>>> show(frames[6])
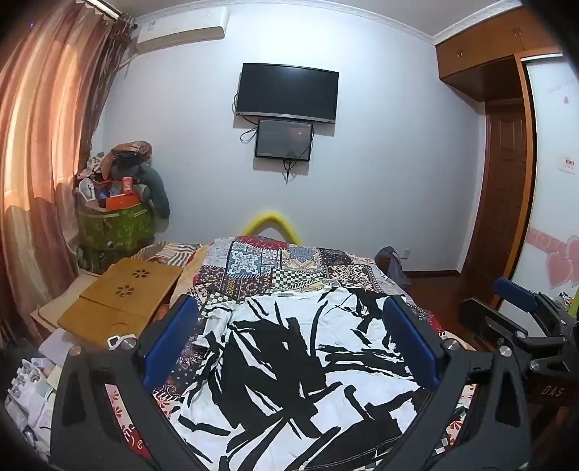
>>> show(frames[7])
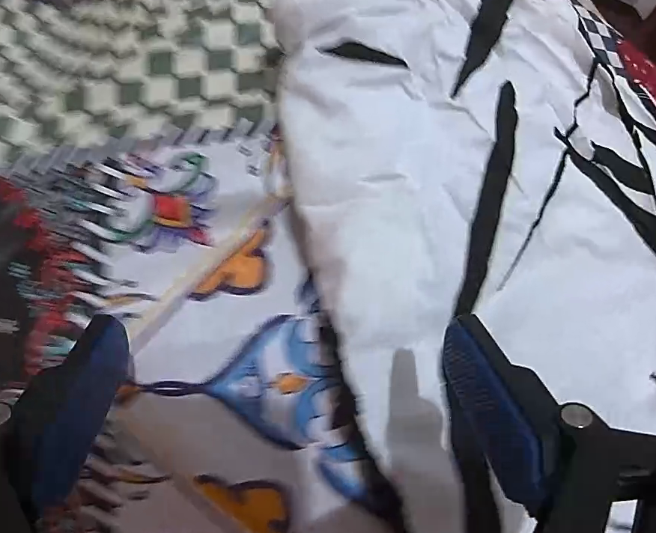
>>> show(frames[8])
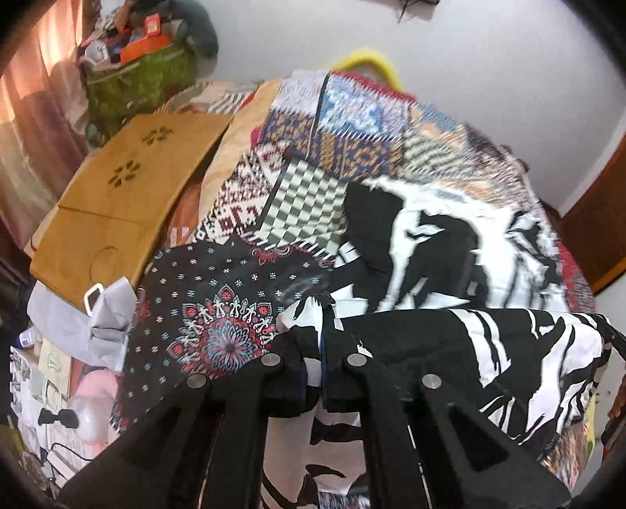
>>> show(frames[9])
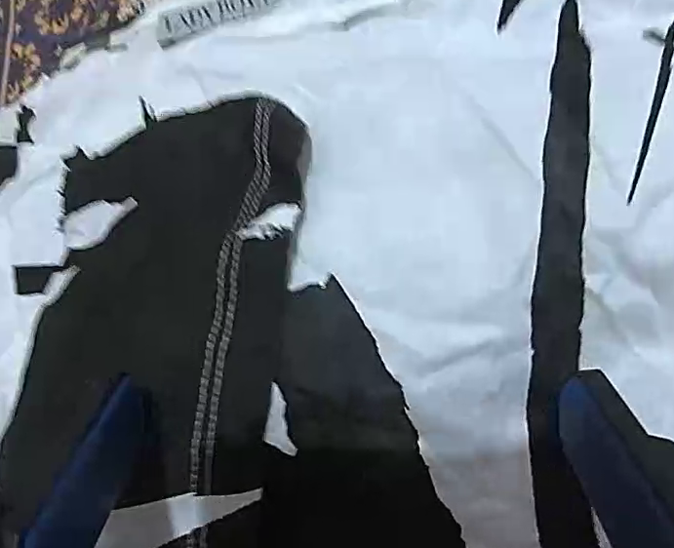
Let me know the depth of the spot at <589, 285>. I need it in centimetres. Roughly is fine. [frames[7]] Around 18 cm.
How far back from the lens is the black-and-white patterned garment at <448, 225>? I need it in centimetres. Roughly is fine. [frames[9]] Maybe 13 cm.
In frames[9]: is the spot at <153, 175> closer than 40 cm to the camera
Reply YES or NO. YES
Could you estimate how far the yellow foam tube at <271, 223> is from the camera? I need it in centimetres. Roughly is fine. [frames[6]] Maybe 171 cm.
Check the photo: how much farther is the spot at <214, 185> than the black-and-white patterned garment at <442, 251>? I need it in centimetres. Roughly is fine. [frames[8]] 7 cm, approximately.
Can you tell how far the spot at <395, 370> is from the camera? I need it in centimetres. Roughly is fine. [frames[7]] About 15 cm from the camera.
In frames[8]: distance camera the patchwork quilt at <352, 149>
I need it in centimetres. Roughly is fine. 42 cm, roughly.
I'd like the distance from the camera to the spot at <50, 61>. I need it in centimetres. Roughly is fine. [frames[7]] It's about 24 cm away.
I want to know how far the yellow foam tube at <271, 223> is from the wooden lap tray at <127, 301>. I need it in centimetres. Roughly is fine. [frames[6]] 125 cm or so.
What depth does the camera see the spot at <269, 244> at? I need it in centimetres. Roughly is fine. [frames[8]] The depth is 26 cm.
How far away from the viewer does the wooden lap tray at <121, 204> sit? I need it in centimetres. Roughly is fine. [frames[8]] Somewhere near 31 cm.
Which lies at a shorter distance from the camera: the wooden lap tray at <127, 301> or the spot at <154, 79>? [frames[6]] I'd say the wooden lap tray at <127, 301>.
